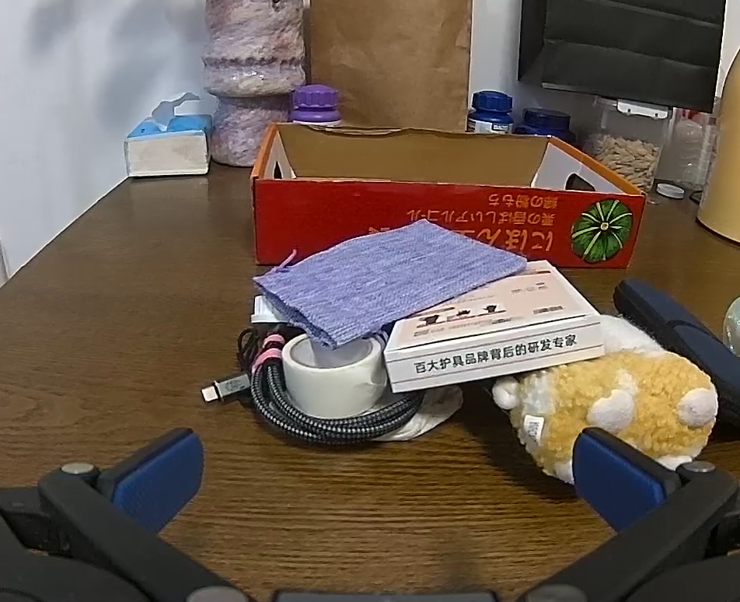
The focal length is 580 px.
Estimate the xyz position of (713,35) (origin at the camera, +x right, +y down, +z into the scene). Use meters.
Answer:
(0.448, -0.346, 0.605)

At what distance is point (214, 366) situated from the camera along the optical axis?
331 mm

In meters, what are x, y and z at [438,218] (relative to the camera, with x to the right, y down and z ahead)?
(0.052, -0.064, 0.443)

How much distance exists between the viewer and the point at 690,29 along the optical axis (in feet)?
1.993

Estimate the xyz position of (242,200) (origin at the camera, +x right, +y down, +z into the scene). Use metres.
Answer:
(-0.135, -0.106, 0.597)

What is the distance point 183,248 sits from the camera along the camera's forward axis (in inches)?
18.92

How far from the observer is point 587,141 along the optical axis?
0.727 m

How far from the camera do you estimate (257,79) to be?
2.124 feet

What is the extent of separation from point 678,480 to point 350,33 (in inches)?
27.51

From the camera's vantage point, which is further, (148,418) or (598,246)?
(598,246)

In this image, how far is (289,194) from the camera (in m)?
0.423

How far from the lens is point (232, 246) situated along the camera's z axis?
19.09 inches

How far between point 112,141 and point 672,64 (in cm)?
80.6

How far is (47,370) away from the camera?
314 mm

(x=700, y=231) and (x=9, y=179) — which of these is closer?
(x=700, y=231)

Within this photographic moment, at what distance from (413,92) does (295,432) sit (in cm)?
54.7

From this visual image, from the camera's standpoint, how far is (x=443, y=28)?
0.669 metres

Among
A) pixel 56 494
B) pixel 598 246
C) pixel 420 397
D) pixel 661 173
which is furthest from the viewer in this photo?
pixel 661 173

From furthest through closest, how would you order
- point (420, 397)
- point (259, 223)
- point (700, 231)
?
point (700, 231)
point (259, 223)
point (420, 397)

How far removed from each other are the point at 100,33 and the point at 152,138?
25.8cm

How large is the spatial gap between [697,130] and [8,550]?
934 millimetres

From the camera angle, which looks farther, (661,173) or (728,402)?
(661,173)

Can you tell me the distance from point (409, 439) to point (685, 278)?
1.132 feet
